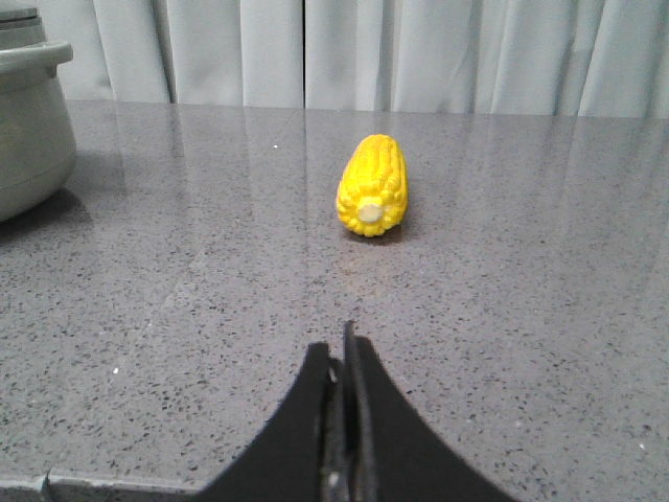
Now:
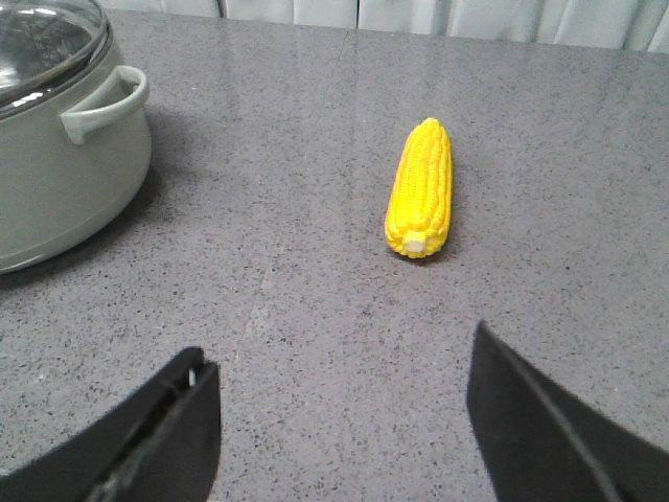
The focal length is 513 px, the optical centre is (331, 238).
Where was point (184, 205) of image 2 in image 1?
[107, 211]
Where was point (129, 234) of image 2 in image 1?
[34, 232]
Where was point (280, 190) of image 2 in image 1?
[220, 199]
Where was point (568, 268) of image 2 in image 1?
[543, 241]
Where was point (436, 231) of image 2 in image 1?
[392, 194]
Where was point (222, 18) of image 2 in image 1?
[172, 103]
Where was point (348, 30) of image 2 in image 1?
[296, 109]
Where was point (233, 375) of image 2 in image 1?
[142, 341]
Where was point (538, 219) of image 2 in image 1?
[502, 210]
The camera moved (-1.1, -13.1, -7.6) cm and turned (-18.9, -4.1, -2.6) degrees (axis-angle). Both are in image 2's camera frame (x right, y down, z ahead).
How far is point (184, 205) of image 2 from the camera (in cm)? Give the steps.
In image 1: (107, 211)
Lens distortion: small
Corrected for the turn = (107, 211) rotated by (18.9, 4.1, 2.6) degrees = (140, 25)
Parallax in y = 25 − 205 = -180 px
Pixels from centre = 25 − 238 = -213 px
Depth = (focal length × move down − pixels from centre × move ahead) / parallax = (513 × (-13.1) − (-213) × (-7.6)) / (-180) = (-6720.3 − 1618.8) / (-180) = -8339.1 / (-180) = 46.3 cm
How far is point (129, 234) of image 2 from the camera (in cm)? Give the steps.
In image 1: (34, 232)
Lens distortion: small
Corrected for the turn = (34, 232) rotated by (18.9, 4.1, 2.6) degrees = (69, 46)
Parallax in y = 46 − 234 = -188 px
Pixels from centre = 46 − 238 = -192 px
Depth = (focal length × move down − pixels from centre × move ahead) / parallax = (513 × (-13.1) − (-192) × (-7.6)) / (-188) = (-6720.3 − 1459.2) / (-188) = -8179.5 / (-188) = 43.5 cm
